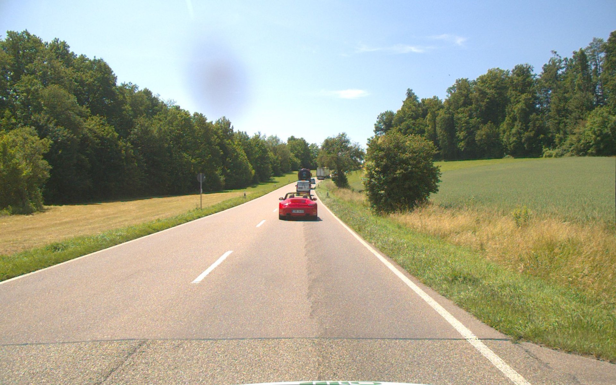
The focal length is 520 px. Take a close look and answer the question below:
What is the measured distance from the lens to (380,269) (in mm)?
10071

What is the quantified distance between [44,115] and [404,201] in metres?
63.4

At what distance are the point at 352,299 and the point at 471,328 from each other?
1.96 m

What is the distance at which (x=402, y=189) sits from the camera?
1341 inches

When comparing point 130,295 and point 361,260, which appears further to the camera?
point 361,260

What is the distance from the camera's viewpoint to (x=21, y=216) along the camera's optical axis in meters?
37.9

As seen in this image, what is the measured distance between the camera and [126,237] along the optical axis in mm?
16136

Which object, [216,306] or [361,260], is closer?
[216,306]

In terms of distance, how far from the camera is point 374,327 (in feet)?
19.2

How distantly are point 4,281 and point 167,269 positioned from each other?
2.83 meters

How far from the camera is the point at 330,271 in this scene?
974 centimetres

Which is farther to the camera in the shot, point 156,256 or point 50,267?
point 156,256

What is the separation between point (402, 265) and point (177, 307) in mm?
5149

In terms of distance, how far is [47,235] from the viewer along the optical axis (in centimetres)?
2559

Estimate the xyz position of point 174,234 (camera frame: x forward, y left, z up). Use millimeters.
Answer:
(18202, 4890, -1491)

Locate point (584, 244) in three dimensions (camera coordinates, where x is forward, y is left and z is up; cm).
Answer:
(1185, -621, -120)

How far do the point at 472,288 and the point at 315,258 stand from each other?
5037mm

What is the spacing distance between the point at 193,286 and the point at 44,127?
250 ft

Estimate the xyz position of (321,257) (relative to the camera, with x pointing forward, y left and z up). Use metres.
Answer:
(11.76, -0.19, -1.47)

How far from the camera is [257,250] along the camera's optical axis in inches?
517

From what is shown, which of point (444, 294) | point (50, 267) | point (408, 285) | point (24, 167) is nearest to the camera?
point (444, 294)

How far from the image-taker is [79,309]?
6.90 meters

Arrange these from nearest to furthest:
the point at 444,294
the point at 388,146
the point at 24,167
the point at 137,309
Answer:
the point at 137,309 → the point at 444,294 → the point at 388,146 → the point at 24,167
